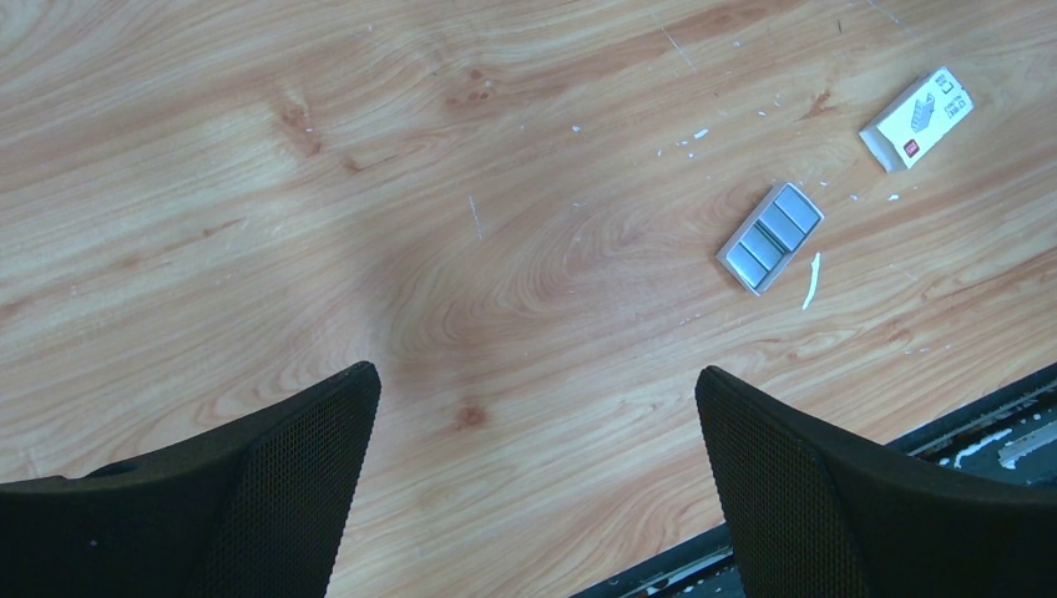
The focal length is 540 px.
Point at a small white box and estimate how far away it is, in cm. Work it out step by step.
Position in the image: (930, 106)
Endpoints: (876, 157), (959, 83)
Span in the image = √((959 − 876)² + (157 − 83)²) = 111 px
Actual span ≈ 5.8 cm
Distance = focal length × actual span ÷ span in the image = 540 × 5.8 ÷ 111 = 28.2 cm
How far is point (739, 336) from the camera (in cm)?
30.5
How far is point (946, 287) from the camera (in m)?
0.323
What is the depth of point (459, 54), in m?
0.274
